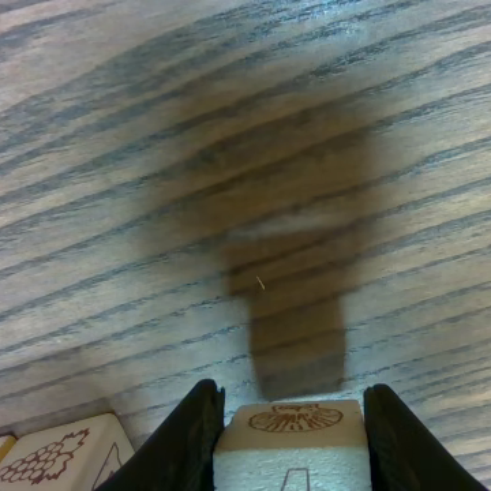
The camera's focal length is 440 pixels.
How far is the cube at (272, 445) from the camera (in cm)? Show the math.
Physical size ~ 2.7 cm
Edge pixels: (217, 445), (366, 445)
Size in pixels = 366 - 217 = 149 px
Distance from the camera = focal length * physical size / size in pixels = 440 * 2.7 / 149 = 8.0 cm
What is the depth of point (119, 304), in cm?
11.5
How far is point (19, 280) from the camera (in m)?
0.111
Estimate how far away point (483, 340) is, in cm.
12.4
